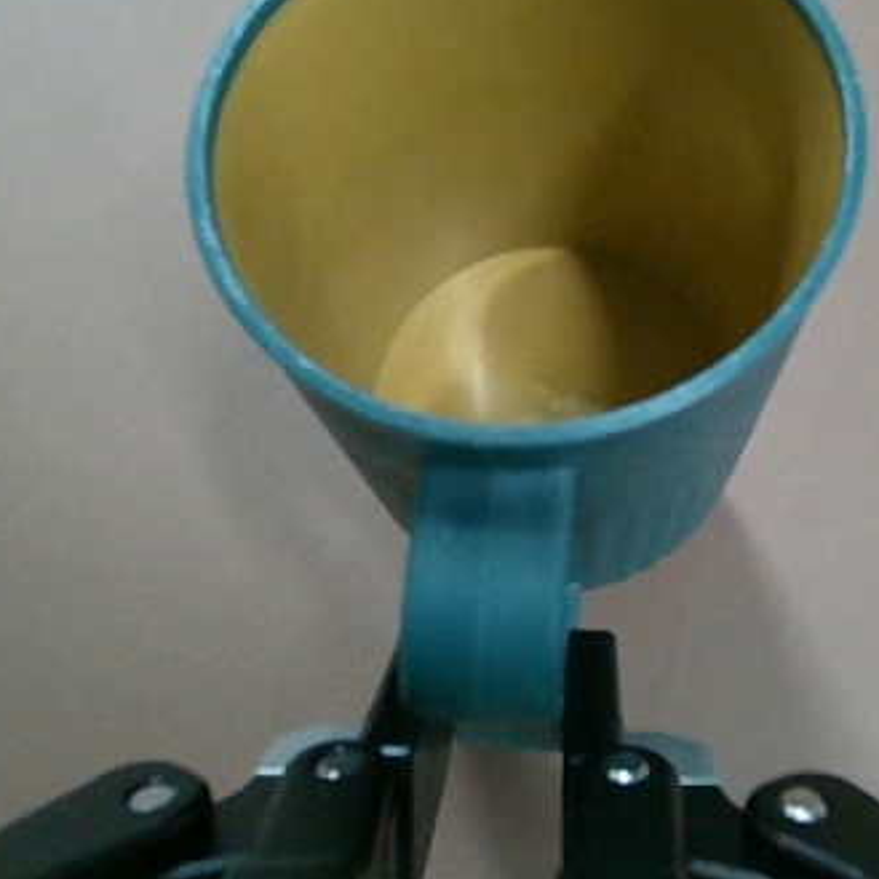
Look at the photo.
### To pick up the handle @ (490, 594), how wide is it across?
1.7 centimeters

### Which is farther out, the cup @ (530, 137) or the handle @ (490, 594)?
the cup

